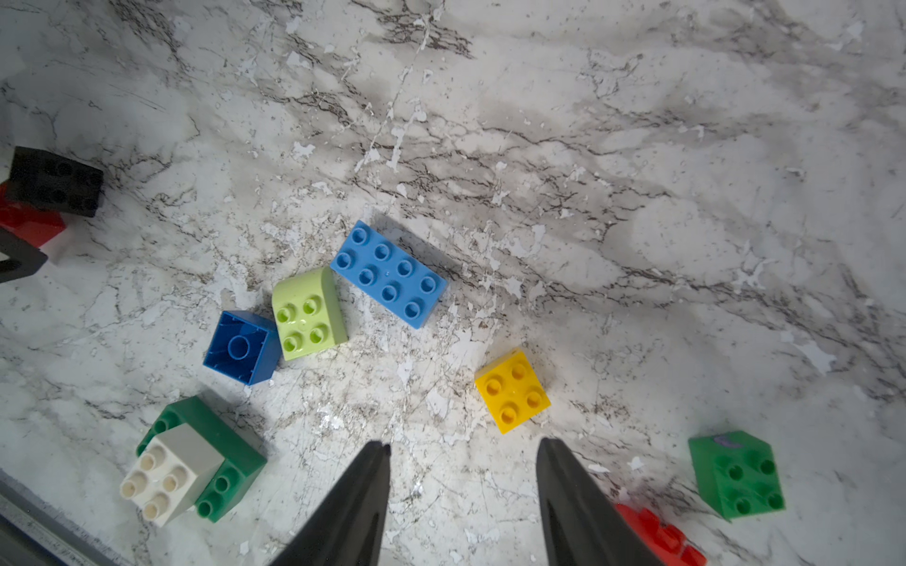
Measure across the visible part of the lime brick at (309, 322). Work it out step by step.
Physical size: about 4.4 cm
Edges: (298, 275), (316, 351)
Size in pixels = sqrt((316 - 298)^2 + (351 - 275)^2) = 78 px
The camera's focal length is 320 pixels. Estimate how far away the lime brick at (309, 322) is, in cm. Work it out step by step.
Depth = focal length * physical size / size in pixels = 320 * 4.4 / 78 = 18.1 cm
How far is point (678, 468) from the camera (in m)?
0.188
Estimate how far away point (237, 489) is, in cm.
18.4
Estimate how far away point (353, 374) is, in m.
0.202
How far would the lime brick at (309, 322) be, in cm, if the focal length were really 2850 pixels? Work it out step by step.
Depth = focal length * physical size / size in pixels = 2850 * 4.4 / 78 = 160.8 cm
